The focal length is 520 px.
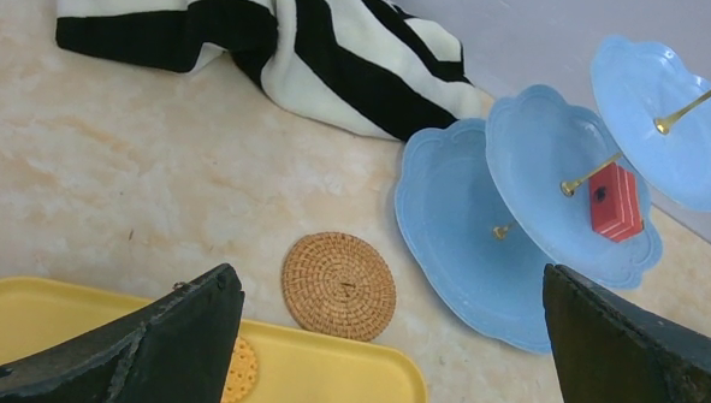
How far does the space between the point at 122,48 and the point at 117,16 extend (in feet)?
0.083

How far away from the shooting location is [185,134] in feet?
1.434

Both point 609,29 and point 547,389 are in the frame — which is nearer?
point 547,389

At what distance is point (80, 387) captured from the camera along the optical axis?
2.97 inches

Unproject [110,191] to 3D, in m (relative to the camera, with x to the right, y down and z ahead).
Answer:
(-0.177, -0.007, 0.388)

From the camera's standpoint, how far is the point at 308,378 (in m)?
0.374

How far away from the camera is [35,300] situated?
32.8 cm

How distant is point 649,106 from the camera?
0.376 meters

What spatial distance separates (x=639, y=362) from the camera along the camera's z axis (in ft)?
0.287

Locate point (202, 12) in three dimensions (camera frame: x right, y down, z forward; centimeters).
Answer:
(-11.4, -14.2, 40.1)

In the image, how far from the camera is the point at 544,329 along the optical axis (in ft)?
1.605

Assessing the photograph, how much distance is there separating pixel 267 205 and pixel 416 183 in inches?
5.96

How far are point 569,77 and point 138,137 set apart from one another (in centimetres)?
50.6

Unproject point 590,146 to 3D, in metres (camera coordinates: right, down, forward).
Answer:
(0.225, -0.053, 0.483)

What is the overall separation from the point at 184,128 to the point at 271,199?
91mm

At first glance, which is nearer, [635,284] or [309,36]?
[635,284]

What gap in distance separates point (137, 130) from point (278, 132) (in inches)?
4.62

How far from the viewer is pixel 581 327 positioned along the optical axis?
114mm

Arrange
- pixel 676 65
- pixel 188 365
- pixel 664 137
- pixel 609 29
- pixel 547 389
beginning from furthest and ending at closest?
pixel 609 29, pixel 547 389, pixel 676 65, pixel 664 137, pixel 188 365

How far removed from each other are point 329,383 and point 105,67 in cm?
30.7

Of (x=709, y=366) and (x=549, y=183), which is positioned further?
(x=549, y=183)

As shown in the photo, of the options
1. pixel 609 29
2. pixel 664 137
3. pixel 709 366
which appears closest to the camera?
pixel 709 366

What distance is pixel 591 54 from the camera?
24.12 inches
